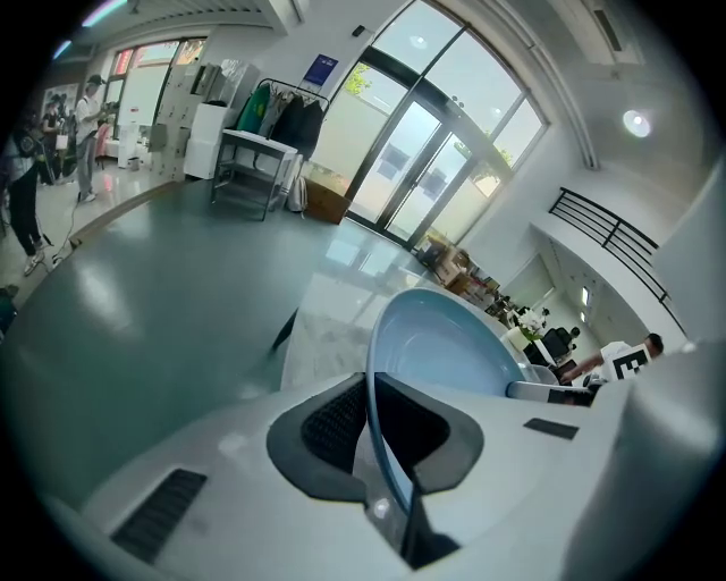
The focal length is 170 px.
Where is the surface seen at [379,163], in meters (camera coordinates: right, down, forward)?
(0.205, -2.053, 2.399)

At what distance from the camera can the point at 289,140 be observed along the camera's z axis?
1556 mm

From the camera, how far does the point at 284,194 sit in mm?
1996

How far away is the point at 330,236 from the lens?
2.083 meters

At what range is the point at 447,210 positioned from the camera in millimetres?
3004

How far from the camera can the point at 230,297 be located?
2.830 ft

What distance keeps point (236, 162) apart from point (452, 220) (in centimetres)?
363.2

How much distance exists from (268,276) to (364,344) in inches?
44.78

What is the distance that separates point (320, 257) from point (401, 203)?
199.5 centimetres

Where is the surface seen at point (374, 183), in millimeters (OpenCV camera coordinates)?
(137, -1807, 2598)

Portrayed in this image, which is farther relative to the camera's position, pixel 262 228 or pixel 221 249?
pixel 262 228

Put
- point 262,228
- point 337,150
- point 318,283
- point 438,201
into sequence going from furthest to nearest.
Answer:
point 438,201 > point 337,150 > point 262,228 > point 318,283

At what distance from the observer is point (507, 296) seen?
178.02 inches

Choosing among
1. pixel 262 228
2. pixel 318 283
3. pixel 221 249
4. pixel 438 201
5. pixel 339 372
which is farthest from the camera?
pixel 438 201

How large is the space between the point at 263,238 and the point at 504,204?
13.363 feet

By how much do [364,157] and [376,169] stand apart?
272mm

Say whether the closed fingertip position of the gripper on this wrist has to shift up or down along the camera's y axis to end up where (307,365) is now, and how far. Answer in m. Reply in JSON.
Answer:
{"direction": "down", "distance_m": 0.035}

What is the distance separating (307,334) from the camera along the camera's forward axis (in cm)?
21.8

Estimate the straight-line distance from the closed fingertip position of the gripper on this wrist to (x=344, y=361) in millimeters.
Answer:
120

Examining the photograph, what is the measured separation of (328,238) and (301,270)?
0.804 m

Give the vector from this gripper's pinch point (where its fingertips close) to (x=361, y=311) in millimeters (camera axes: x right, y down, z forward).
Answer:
(-18, -16, 197)

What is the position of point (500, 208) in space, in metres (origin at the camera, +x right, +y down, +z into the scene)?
(2.658, -1.646, 2.703)

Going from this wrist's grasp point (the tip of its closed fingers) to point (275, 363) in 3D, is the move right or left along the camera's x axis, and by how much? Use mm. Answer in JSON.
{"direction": "left", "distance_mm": 469}

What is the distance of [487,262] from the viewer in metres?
3.509

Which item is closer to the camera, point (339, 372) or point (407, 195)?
point (339, 372)

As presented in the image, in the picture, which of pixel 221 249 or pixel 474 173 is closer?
pixel 221 249

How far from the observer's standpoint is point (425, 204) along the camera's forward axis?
2908 millimetres
